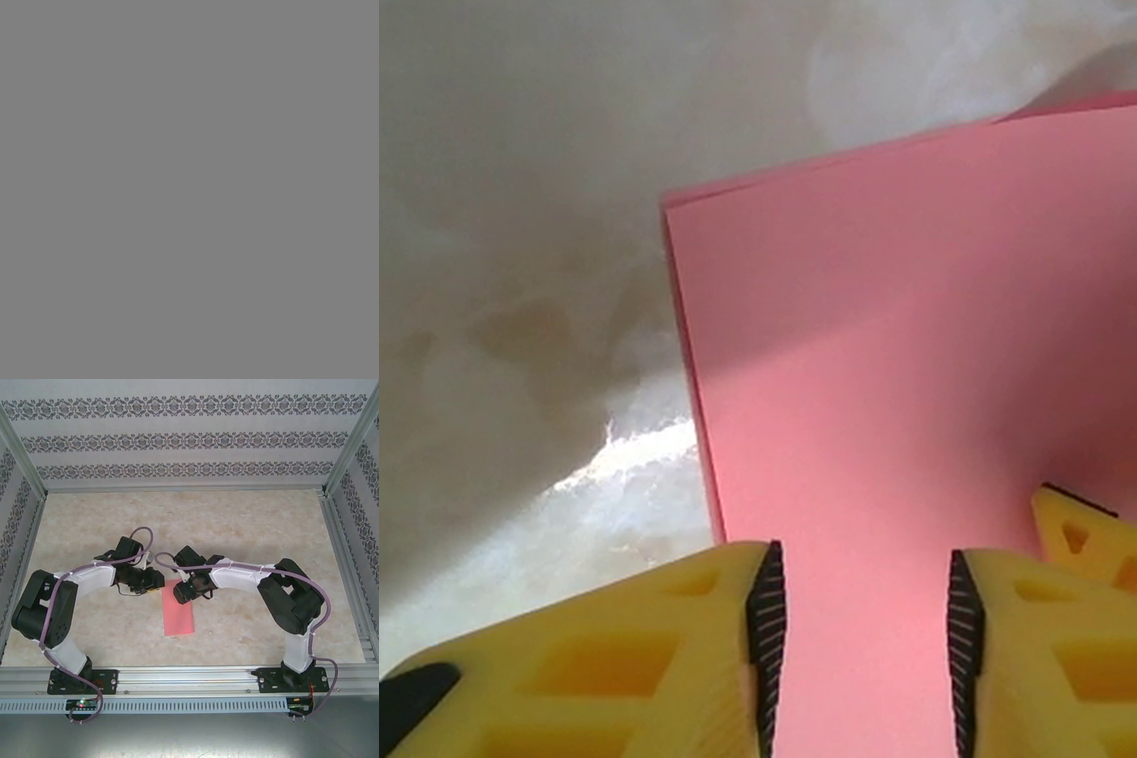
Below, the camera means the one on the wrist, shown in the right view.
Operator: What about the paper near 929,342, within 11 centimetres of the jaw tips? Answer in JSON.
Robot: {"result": true}
